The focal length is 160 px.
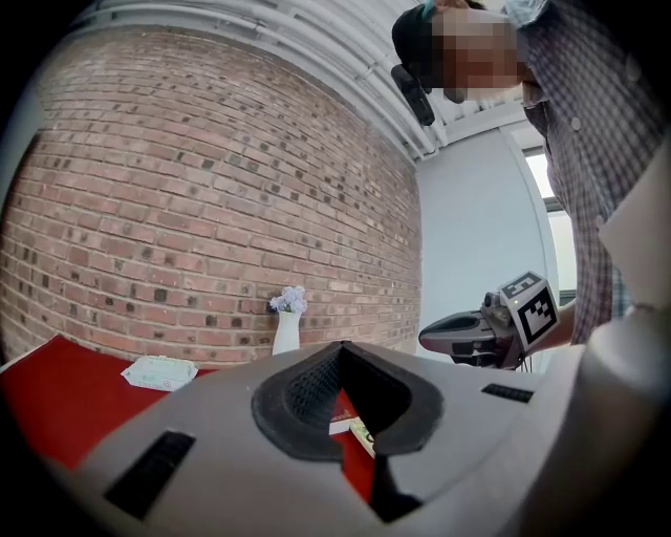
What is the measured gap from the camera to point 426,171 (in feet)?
4.920

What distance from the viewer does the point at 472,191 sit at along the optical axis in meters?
1.115

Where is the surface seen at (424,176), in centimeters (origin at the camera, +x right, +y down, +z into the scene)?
(97.9, -100.5, 151.5)

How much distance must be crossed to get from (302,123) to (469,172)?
1.544 metres

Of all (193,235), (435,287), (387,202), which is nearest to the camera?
(193,235)

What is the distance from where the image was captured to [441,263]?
4.225 ft

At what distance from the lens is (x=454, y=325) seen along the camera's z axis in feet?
0.704

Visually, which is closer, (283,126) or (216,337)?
(216,337)

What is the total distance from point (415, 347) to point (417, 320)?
10.39 inches

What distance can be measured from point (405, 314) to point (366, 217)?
802 mm

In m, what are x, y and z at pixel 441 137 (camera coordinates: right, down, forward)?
(0.972, -1.190, 1.067)

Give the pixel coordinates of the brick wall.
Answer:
(156, 210)

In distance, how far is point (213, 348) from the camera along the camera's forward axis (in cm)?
41.1

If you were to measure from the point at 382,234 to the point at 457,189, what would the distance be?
3.404 feet

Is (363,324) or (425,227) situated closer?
(363,324)

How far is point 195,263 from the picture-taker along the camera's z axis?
0.403 metres

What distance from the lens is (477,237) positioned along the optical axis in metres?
1.070

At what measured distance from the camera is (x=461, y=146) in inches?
46.25
